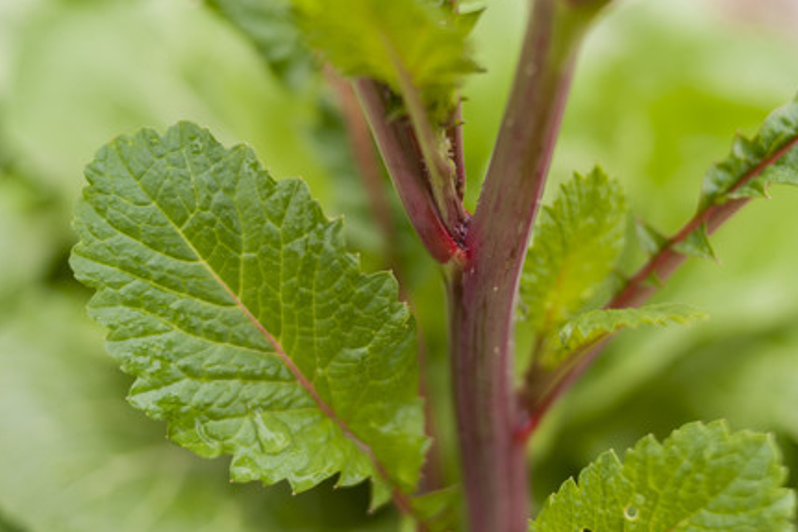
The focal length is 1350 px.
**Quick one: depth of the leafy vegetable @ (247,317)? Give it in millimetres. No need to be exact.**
256 mm

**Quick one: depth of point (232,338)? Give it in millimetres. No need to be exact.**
256 mm

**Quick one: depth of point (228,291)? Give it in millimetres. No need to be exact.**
253 mm

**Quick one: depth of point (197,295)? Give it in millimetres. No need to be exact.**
252 mm

